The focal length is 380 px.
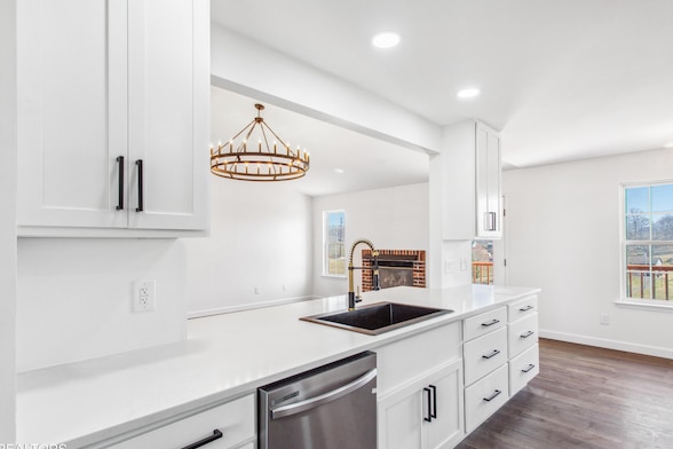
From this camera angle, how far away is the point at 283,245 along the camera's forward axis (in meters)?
7.56

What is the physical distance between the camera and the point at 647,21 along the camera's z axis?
1.83 meters

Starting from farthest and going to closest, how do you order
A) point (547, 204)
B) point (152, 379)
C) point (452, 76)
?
point (547, 204) > point (452, 76) > point (152, 379)

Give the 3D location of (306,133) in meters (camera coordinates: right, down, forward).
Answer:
(-0.38, -1.13, 4.65)

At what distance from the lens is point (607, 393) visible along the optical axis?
10.5ft

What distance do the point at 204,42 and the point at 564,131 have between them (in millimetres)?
3392

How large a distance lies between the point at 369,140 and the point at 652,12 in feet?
10.7

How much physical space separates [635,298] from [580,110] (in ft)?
9.08

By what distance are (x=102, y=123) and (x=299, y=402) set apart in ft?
3.62

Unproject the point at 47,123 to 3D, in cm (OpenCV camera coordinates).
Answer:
(-83, -29, 106)

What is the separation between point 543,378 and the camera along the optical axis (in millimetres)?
3545

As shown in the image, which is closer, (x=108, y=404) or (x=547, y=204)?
(x=108, y=404)

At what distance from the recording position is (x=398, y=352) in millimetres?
1770

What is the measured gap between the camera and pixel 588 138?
3771 millimetres

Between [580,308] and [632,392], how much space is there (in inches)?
64.3

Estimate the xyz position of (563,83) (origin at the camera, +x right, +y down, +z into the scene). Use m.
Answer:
(1.50, -0.94, 2.52)

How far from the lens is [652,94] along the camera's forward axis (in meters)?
2.71

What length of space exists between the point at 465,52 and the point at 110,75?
1.80m

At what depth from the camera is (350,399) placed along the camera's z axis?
4.77 feet

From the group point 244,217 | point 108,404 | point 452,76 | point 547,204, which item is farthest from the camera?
point 244,217

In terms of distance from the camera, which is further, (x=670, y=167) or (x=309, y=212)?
(x=309, y=212)

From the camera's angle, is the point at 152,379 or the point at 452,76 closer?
the point at 152,379

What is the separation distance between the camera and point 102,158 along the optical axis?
3.79 ft
